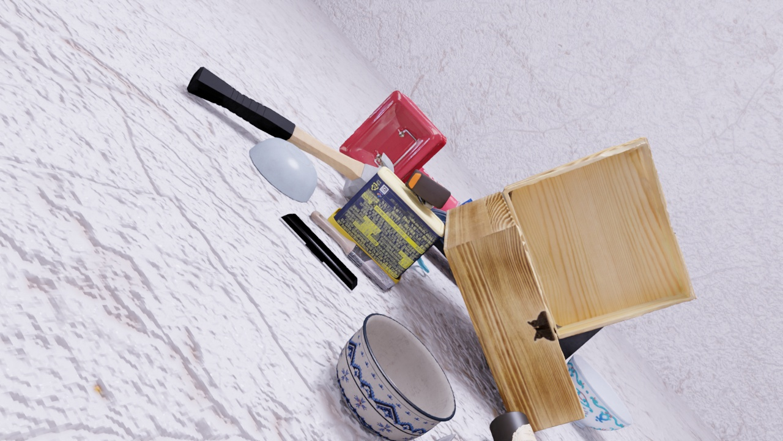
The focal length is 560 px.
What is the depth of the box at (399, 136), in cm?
102.3
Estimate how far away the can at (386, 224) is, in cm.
80.6
